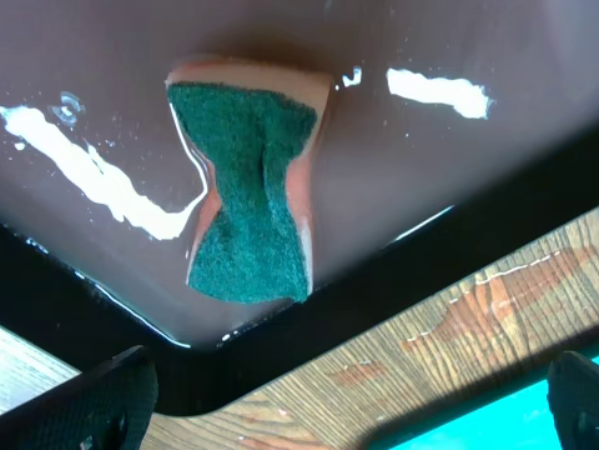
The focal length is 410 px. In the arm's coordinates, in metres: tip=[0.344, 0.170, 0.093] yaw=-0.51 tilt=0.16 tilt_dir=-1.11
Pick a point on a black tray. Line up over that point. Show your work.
Black tray: pixel (15, 285)
Spot straight below the gripper: (322, 191)
Error right in the picture ≈ -0.122 m
Error up in the picture ≈ -0.025 m
Picture right, in the arm's axes = (cos(yaw), sin(yaw)) = (cos(-0.51), sin(-0.51)) = (0.873, -0.488)
Picture up, in the arm's axes = (-sin(yaw), cos(yaw)) = (0.488, 0.873)
Move = error right × picture right + error up × picture up = -0.122 × (0.873, -0.488) + (-0.025) × (0.488, 0.873) = (-0.119, 0.038) m
Goal = tip + move = (0.344, 0.170) + (-0.119, 0.038) = (0.225, 0.208) m
Length of the move = √((-0.119)² + 0.038²) = 0.125 m
Already lined up (within 0.02 m)? 0.125 ≥ 0.02, so no
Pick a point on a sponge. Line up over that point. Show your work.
Sponge: pixel (247, 105)
Spot straight below the gripper: (322, 191)
Error right in the picture ≈ -0.023 m
Error up in the picture ≈ 0.045 m
Picture right, in the arm's axes = (cos(yaw), sin(yaw)) = (cos(-0.51), sin(-0.51)) = (0.873, -0.488)
Picture up, in the arm's axes = (-sin(yaw), cos(yaw)) = (0.488, 0.873)
Move = error right × picture right + error up × picture up = -0.023 × (0.873, -0.488) + 0.045 × (0.488, 0.873) = (0.002, 0.051) m
Goal = tip + move = (0.344, 0.170) + (0.002, 0.051) = (0.346, 0.221) m
Length of the move = √(0.002² + 0.051²) = 0.051 m
Already lined up (within 0.02 m)? 0.051 ≥ 0.02, so no
